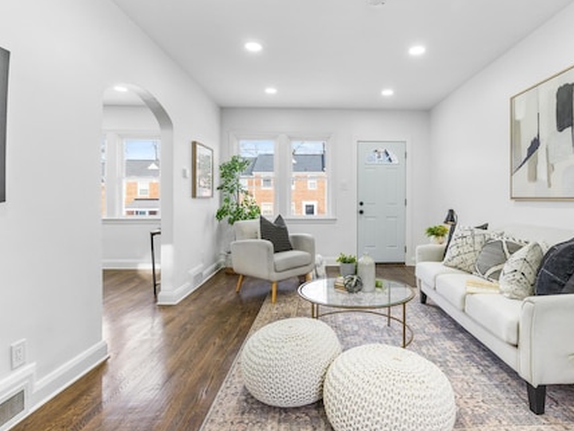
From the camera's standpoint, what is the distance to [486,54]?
3201 millimetres

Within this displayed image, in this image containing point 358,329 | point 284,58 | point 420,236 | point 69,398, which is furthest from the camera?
point 420,236

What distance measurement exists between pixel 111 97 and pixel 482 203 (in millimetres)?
5173

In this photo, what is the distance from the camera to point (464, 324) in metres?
2.47

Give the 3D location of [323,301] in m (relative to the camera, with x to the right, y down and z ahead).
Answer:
(0.28, 0.60, 2.54)

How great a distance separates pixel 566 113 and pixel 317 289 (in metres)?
2.29

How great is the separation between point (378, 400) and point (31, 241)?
190cm

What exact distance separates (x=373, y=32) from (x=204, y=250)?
329 cm

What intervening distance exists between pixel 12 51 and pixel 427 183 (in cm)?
505

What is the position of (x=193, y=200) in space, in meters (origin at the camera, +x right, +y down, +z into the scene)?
(-1.07, -0.19, 4.47)

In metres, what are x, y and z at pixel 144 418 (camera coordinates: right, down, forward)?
(-0.69, 1.00, 1.96)

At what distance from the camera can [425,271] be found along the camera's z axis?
10.7 ft

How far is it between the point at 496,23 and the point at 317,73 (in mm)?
1906

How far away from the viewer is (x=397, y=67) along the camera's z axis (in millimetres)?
3661

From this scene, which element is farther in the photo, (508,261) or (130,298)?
(130,298)

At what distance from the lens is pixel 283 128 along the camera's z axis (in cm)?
559

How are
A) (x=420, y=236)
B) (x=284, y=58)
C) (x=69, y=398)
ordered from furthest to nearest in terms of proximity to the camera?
(x=420, y=236)
(x=284, y=58)
(x=69, y=398)

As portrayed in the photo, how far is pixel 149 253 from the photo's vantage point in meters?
5.76

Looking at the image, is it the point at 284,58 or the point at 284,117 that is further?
the point at 284,117

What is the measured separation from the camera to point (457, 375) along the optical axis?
216 cm

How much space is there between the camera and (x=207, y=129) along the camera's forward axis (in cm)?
495

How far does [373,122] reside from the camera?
5483 millimetres

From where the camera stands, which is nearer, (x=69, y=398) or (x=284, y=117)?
(x=69, y=398)
